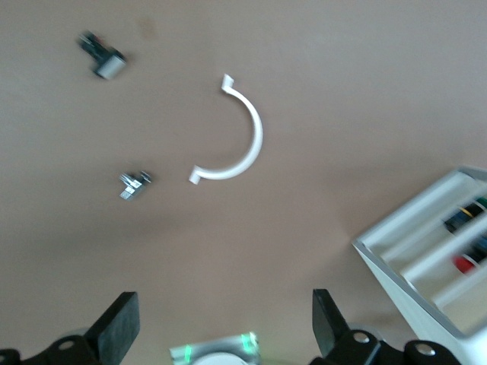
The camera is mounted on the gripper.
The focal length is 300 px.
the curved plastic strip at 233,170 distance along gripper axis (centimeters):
38.4
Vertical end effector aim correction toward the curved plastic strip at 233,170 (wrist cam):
up
